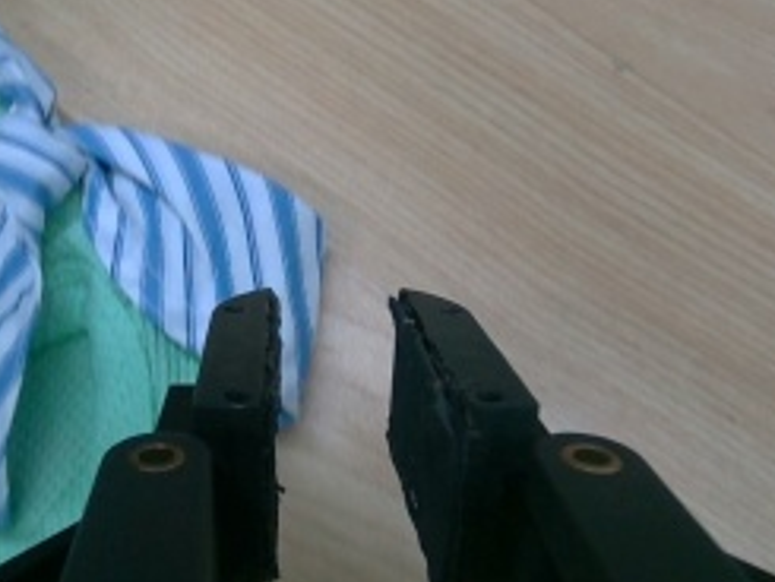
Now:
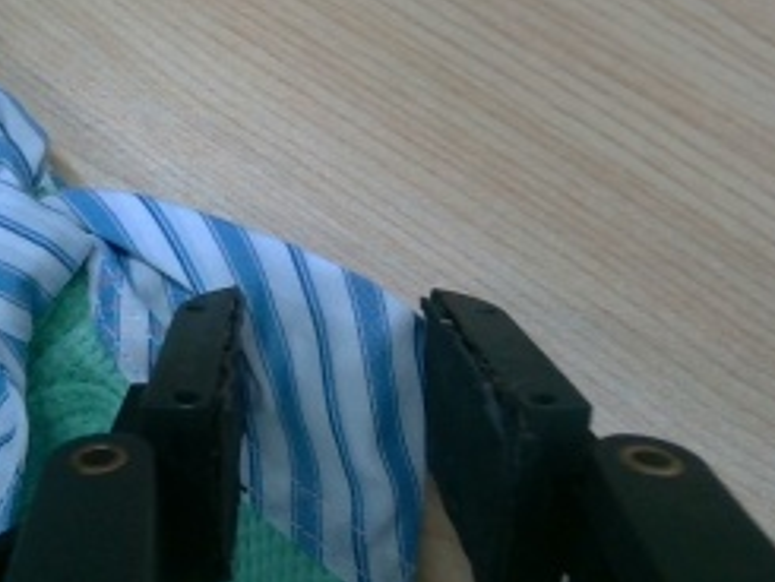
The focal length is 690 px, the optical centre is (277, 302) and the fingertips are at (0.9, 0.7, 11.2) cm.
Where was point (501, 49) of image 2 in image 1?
[396, 42]
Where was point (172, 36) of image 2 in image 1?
[154, 26]
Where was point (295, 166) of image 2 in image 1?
[240, 122]
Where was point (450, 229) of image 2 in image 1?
[350, 168]
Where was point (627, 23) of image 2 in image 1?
[489, 26]
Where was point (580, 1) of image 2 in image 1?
[456, 9]
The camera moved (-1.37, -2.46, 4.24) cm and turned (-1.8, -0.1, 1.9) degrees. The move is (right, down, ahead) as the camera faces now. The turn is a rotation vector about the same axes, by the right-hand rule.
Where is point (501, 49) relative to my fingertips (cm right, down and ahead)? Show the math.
Same point in image 1: (396, 42)
Lens distortion: small
Without the rotation = (396, 42) rotated by (1.8, 0.1, -1.9) degrees = (390, 13)
Parallax in x = 390 - 501 = -111 px
Pixels from centre = 390 - 277 = 113 px
Depth = (focal length × move right - pixels from centre × move ahead) / parallax = (690 × (-1.37) - 113 × 4.24) / (-111) = (-945.3 - 479.12) / (-111) = -1424.42 / (-111) = 12.8 cm
Right of the camera = (x - centre x) × depth / focal length = (501 - 277) × 12.8 / 690 = 4.2 cm
Down from the camera = (y - centre y) × depth / focal length = (49 - 302) × 12.8 / 690 = -4.7 cm
From the fingertips = (right, down, depth) - fingertips = (4.2, -4.7, 12.8) - (0.9, 0.7, 11.2) = (3.3, -5.4, 1.6) cm
If I closed now, would that point be between the fingertips? no
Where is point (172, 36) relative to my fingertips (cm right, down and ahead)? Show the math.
Same point in image 1: (154, 26)
Lens distortion: small
Without the rotation = (154, 26) rotated by (1.8, 0.1, -1.9) degrees = (144, 5)
Parallax in y = 5 - 36 = -31 px
Pixels from centre = 5 - 302 = -297 px
Depth = (focal length × move down - pixels from centre × move ahead) / parallax = (690 × (-2.46) - (-297) × 4.24) / (-31) = (-1697.4 - (-1259.28)) / (-31) = -438.12 / (-31) = 14.1 cm
Right of the camera = (x - centre x) × depth / focal length = (172 - 277) × 14.1 / 690 = -2.1 cm
Down from the camera = (y - centre y) × depth / focal length = (36 - 302) × 14.1 / 690 = -5.4 cm
From the fingertips = (right, down, depth) - fingertips = (-2.1, -5.4, 14.1) - (0.9, 0.7, 11.2) = (-3.0, -6.1, 2.9) cm
If I closed now, would that point be between the fingertips? no
